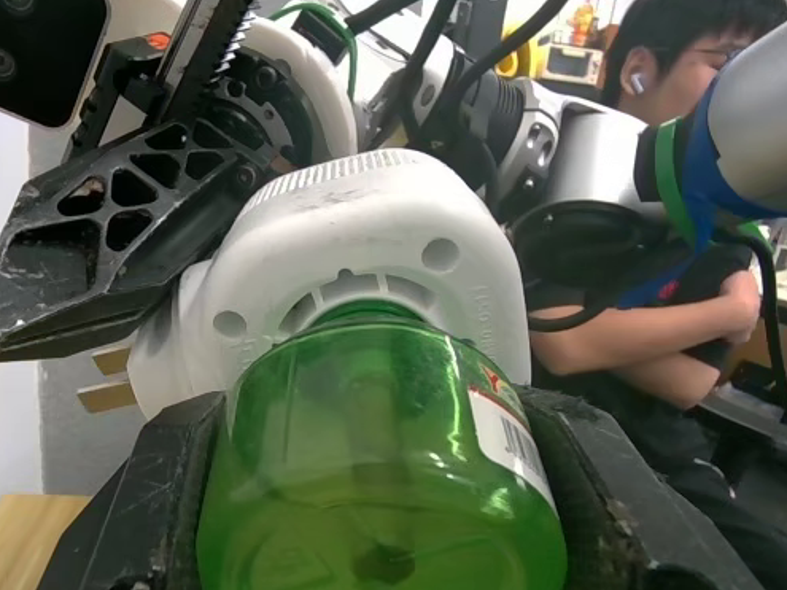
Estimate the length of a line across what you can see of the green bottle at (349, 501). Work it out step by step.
Real size ≈ 4.0 cm
Edge pixels: (197, 550), (532, 444)
Size in the image = sqrt((532 - 197)^2 + (550 - 444)^2) = 351 px
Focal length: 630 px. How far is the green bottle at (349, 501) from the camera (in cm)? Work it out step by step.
Distance = focal length * real size / size in the image = 630 * 4.0 / 351 = 7.2 cm
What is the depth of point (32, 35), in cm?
13.2
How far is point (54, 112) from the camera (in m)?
0.142
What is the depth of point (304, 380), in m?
0.076
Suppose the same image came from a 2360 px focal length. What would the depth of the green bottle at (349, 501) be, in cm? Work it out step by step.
Distance = focal length * real size / size in the image = 2360 * 4.0 / 351 = 26.9 cm
